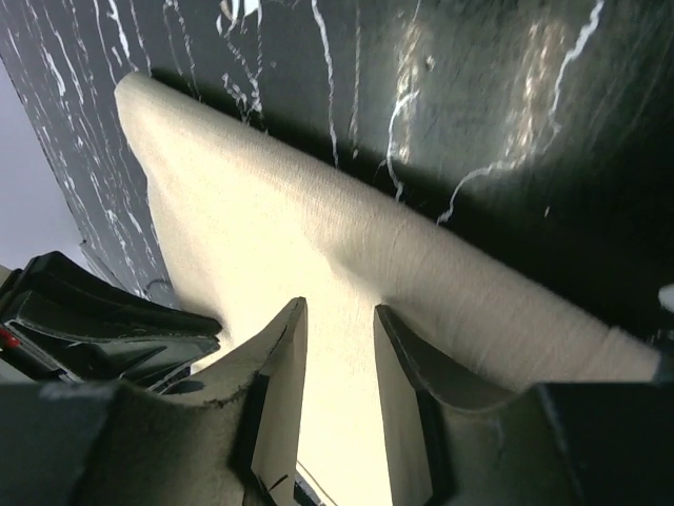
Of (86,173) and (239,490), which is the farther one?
(86,173)

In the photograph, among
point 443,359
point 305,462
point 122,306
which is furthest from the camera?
point 305,462

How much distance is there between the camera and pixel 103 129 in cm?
31.9

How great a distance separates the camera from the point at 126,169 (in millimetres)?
321

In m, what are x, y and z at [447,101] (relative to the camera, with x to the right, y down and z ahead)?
(0.026, -0.039, 0.102)

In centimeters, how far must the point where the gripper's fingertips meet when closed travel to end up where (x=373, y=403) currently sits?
6.7

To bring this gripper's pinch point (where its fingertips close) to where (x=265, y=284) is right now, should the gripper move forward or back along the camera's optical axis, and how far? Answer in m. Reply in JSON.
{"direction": "forward", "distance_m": 0.068}

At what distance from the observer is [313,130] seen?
0.466 feet

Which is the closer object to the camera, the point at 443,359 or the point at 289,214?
the point at 443,359

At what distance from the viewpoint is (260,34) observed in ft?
0.46

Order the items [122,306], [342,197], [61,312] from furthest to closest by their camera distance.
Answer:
[122,306] → [61,312] → [342,197]

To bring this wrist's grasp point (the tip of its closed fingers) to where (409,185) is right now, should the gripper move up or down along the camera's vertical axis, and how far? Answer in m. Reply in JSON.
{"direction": "up", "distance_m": 0.041}

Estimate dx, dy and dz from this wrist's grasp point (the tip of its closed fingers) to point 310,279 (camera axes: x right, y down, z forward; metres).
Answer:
(-0.012, -0.010, 0.032)

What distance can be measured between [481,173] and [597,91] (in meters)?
0.03

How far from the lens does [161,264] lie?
14.54 inches

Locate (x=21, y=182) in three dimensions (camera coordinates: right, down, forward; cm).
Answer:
(-47.4, -11.1, 60.5)

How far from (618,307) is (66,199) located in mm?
703

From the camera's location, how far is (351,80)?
12.1 centimetres

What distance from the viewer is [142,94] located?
0.664 ft

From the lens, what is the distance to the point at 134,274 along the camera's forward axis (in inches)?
18.96

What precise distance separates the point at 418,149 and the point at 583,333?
6.2 cm

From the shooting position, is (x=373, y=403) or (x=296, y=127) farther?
(x=373, y=403)

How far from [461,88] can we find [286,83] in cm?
6.8

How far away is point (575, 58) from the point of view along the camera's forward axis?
78mm

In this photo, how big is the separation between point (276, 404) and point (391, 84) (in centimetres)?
8.6

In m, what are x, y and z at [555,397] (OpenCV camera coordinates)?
(0.017, 0.011, 0.033)

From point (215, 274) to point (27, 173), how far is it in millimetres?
527
